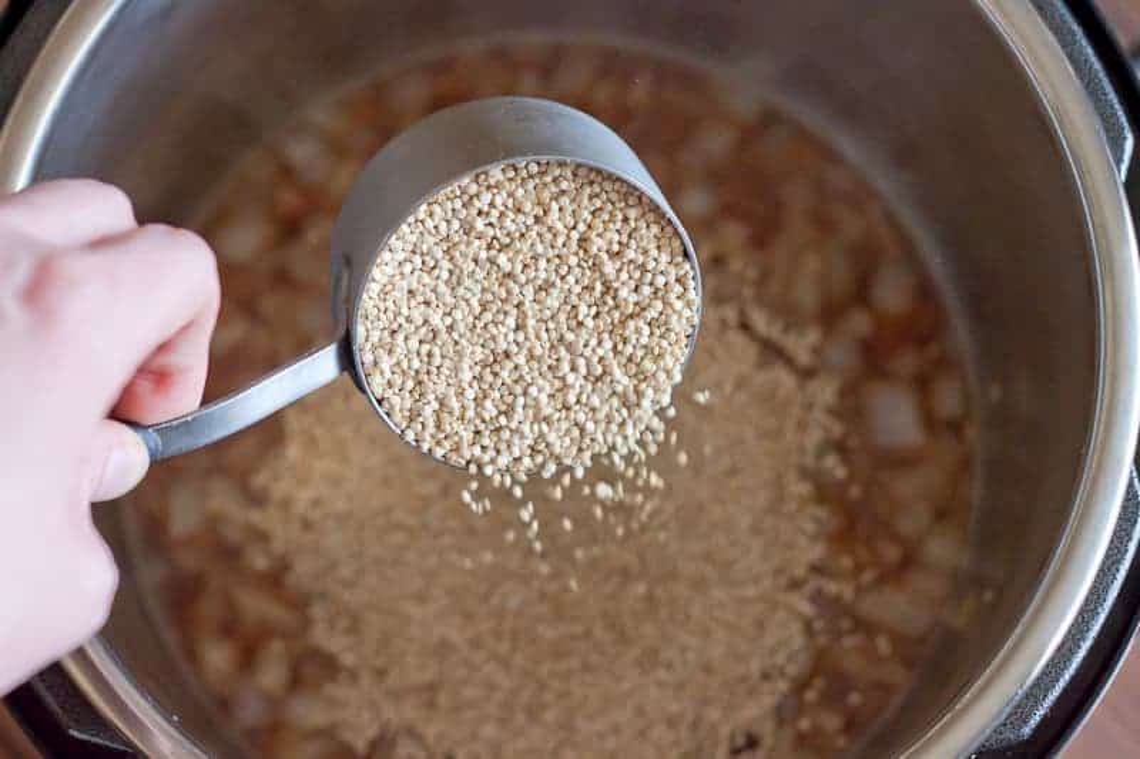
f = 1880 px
Jaw opening for the measuring cup at (384,212)? Roughly is fine.

8 cm

Which is further into the scene, the chopped onion at (894,415) or the measuring cup at (384,212)?

The chopped onion

How far does the measuring cup handle lie from the point of view of this shot? Roughly is fine.

37 cm

